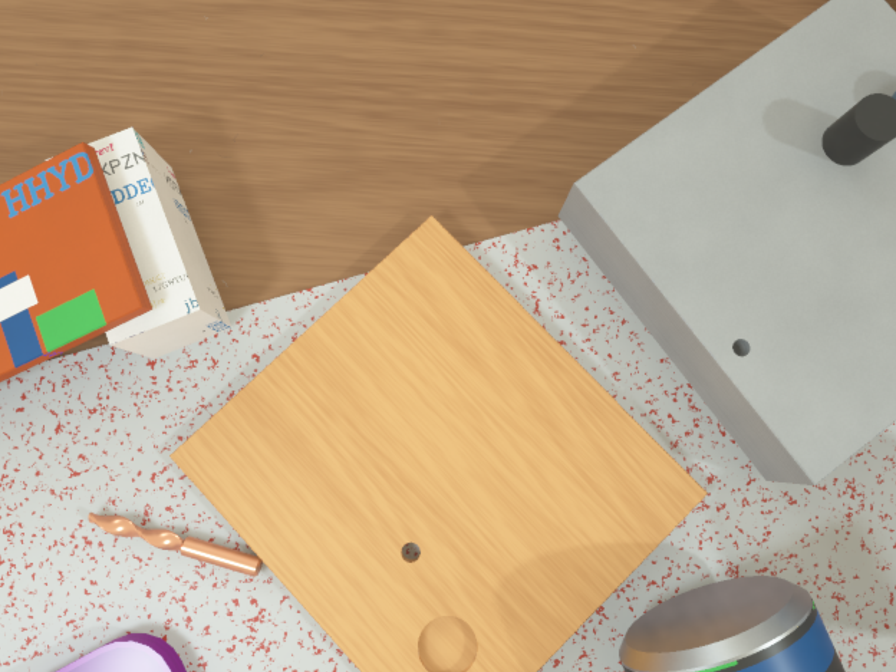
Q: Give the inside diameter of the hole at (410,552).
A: 0.007 metres
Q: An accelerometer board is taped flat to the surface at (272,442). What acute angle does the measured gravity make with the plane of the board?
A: 90°
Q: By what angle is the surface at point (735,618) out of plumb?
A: 0°
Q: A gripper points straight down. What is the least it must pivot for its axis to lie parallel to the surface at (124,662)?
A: 90°
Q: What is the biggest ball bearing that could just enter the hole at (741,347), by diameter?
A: 0.006 metres
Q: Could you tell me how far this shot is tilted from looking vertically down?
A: 9°
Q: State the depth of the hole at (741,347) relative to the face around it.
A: 0.009 metres
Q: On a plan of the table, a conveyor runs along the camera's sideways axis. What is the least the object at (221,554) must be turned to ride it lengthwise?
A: 16°
